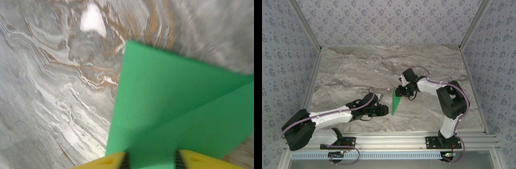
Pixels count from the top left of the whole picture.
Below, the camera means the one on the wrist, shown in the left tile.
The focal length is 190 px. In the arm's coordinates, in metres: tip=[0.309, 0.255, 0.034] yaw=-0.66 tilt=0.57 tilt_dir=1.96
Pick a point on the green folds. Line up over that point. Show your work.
Green folds: at (188, 102)
Spot straight below the gripper: (157, 155)
Offset right in the picture ≈ 0.015 m
Offset up in the picture ≈ 0.028 m
Picture right, in the arm's axes = (cos(yaw), sin(yaw)) = (cos(-0.66), sin(-0.66)) = (0.790, -0.613)
Picture up, in the arm's axes = (-sin(yaw), cos(yaw)) = (0.613, 0.790)
Move = offset right · picture right + offset up · picture up = 0.015 · (0.790, -0.613) + 0.028 · (0.613, 0.790) = (0.029, 0.013) m
Target = tip + move = (0.309, 0.255) + (0.029, 0.013) = (0.338, 0.268) m
Length of the move = √(0.029² + 0.013²) = 0.032 m
Lined up before the move (within 0.02 m)? 0.032 ≥ 0.02, so no
